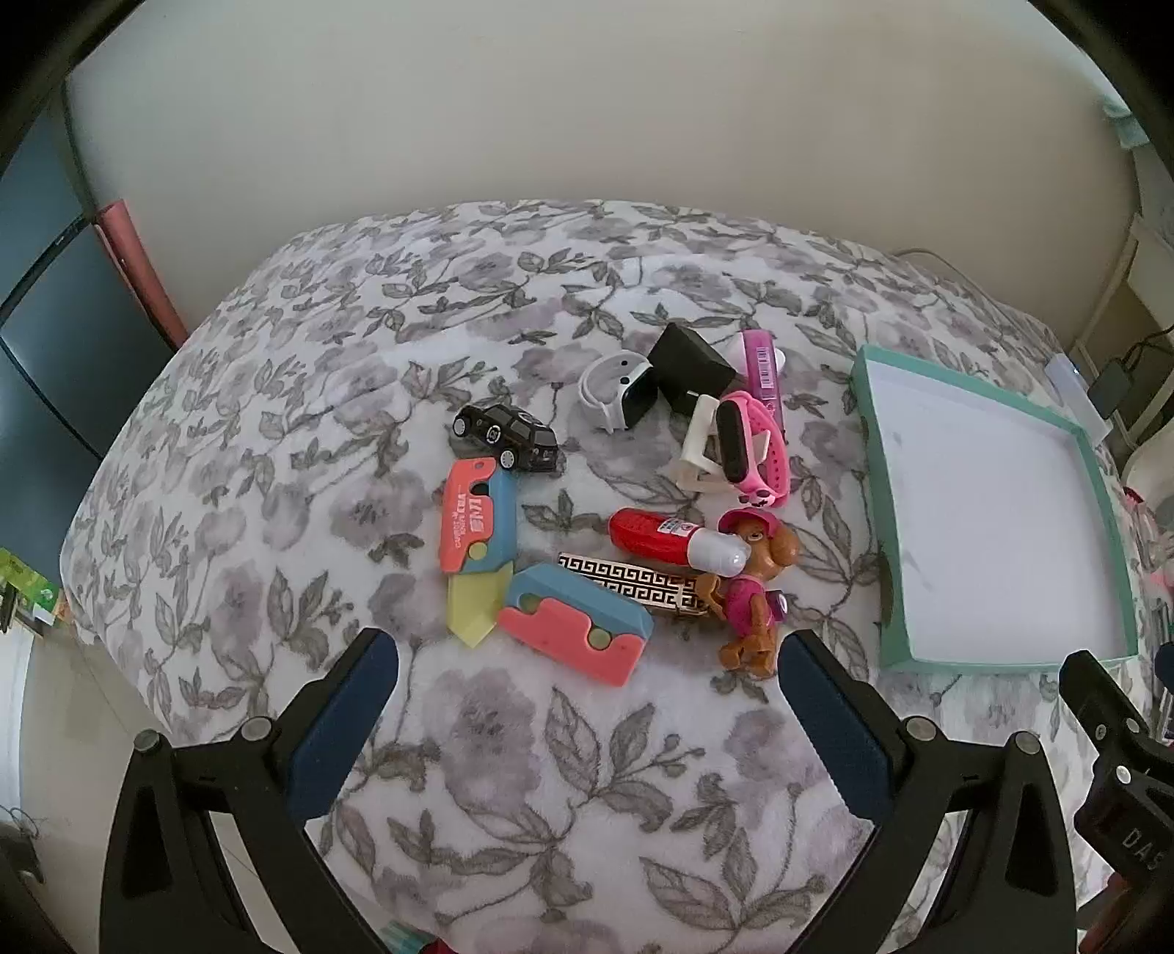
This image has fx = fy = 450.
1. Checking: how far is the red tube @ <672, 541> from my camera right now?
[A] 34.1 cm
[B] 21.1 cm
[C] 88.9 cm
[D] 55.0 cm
B
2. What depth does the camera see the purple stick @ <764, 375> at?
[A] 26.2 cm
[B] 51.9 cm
A
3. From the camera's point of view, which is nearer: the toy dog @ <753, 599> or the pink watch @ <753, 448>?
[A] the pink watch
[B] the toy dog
B
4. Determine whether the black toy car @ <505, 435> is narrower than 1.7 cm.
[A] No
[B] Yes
A
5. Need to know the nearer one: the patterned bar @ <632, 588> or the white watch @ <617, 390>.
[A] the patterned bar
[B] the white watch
A
